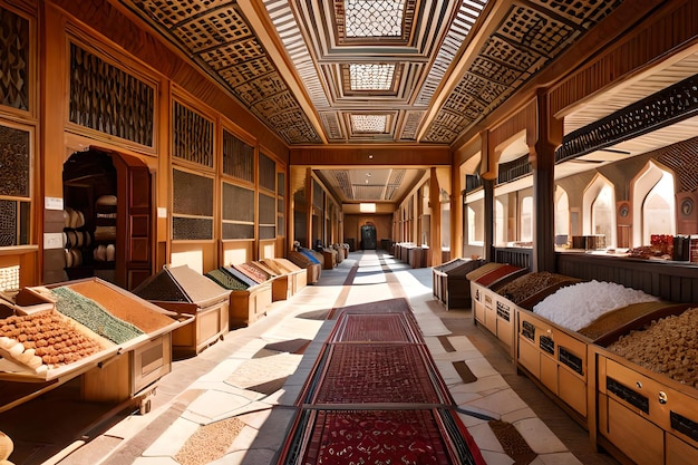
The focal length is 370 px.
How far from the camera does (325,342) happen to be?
4.87 meters

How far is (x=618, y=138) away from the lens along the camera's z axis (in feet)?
19.1

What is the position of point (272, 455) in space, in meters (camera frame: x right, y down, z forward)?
(-0.49, 1.44, 2.38)

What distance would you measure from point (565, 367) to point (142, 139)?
190 inches

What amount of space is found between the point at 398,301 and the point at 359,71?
4538 mm

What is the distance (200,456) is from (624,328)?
2.97 meters

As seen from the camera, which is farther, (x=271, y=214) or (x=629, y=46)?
(x=271, y=214)

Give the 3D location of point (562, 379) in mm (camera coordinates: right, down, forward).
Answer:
(1692, 1167, 2922)

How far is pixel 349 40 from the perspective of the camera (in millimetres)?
5105

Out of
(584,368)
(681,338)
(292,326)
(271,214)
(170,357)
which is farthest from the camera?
(271,214)

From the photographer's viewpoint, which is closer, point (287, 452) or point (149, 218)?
point (287, 452)

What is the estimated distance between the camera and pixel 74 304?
9.27 ft

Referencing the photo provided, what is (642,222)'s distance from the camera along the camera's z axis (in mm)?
10289

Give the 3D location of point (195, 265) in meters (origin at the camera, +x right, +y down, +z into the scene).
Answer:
(-2.30, 0.50, 5.53)

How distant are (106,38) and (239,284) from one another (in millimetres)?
3592

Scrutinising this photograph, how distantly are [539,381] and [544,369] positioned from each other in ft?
0.70

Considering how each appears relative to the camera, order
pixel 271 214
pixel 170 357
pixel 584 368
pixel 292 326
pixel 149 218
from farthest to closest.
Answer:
pixel 271 214, pixel 292 326, pixel 149 218, pixel 170 357, pixel 584 368

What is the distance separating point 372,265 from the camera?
1688 centimetres

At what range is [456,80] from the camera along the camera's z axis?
5.86 meters

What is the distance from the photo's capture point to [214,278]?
5680 mm

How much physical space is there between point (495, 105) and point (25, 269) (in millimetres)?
6677

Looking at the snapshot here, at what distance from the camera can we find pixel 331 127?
895 cm

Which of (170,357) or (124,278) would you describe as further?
(124,278)
